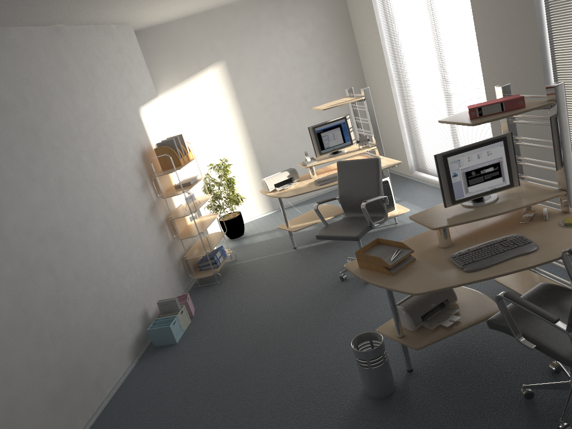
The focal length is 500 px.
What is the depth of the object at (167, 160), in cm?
546.3
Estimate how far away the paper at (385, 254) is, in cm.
325.5
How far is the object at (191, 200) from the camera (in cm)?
567.4
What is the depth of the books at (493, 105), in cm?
317.5
